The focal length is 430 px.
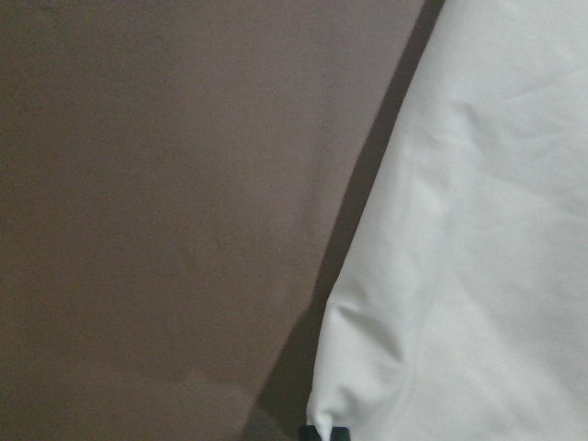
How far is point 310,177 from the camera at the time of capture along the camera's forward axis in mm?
171

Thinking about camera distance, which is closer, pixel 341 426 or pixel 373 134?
pixel 341 426

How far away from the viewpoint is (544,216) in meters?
0.18

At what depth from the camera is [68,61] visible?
6.32 inches

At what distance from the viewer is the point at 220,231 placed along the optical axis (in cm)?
16.7

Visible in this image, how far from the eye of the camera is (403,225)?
169 millimetres

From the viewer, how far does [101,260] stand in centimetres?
16.3

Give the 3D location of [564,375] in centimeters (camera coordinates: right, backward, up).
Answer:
(11.5, -18.1, -6.5)

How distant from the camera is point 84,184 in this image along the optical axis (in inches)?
6.36

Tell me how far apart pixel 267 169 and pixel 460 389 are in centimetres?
11.7

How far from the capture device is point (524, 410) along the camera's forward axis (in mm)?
177

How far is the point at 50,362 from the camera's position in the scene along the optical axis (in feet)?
0.53

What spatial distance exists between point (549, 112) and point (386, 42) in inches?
3.00

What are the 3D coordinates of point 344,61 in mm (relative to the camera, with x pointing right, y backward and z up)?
(20, -172, 65)

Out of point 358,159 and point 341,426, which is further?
point 358,159

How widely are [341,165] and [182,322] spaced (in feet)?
0.29

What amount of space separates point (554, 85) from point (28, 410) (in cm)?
24.8

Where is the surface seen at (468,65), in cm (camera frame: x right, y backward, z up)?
(7.2, -17.7, 6.5)

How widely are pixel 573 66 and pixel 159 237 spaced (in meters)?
0.19

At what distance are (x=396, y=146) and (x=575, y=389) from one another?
5.10 inches
